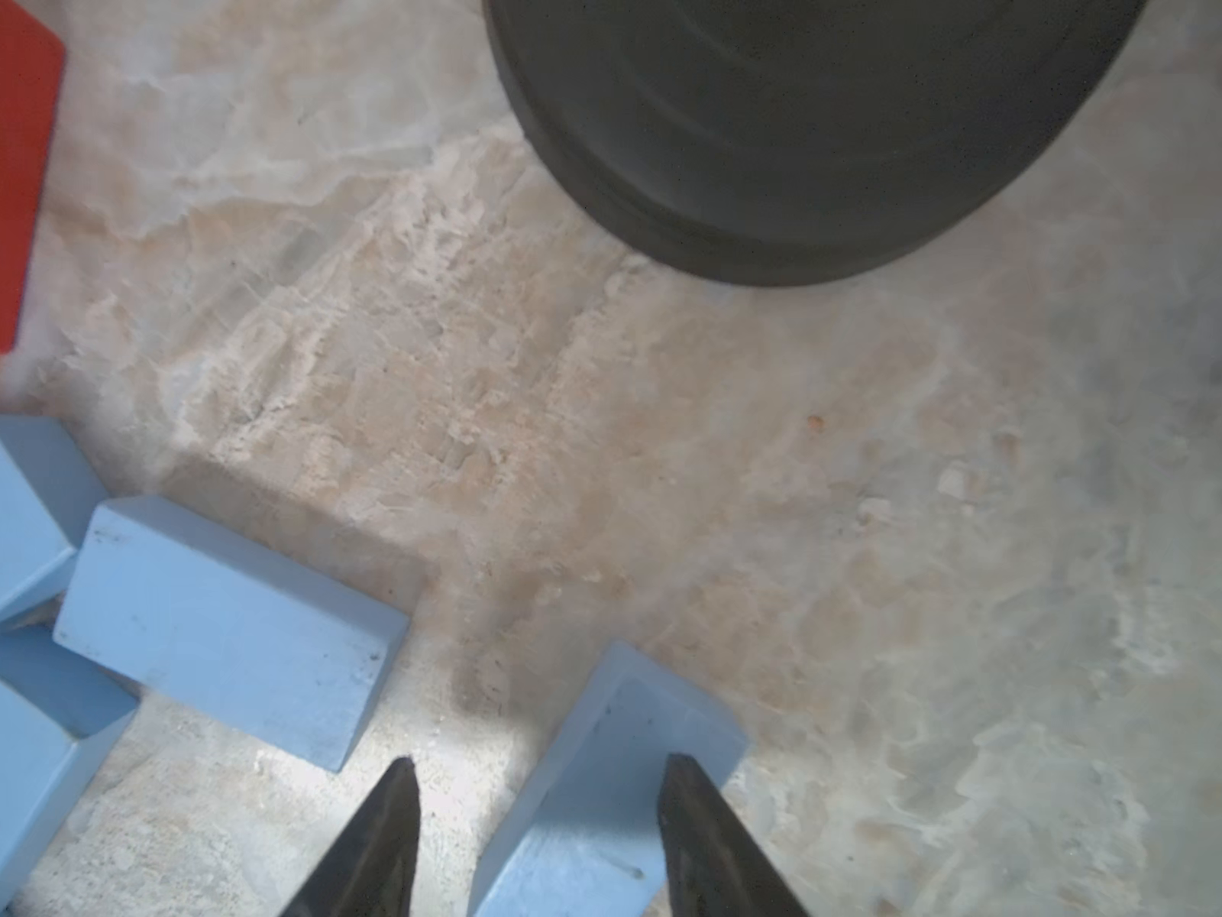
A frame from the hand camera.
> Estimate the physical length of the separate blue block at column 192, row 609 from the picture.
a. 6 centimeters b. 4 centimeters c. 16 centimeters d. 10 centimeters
a.
